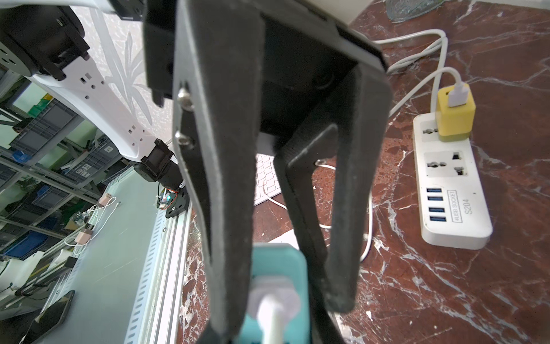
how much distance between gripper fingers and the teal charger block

Roughly 3.6 cm.

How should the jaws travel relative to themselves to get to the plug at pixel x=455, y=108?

19.3 cm right / 5.5 cm up / 14.7 cm forward.

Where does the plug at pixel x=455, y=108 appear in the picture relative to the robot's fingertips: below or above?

Above.

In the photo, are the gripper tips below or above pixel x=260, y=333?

Above.

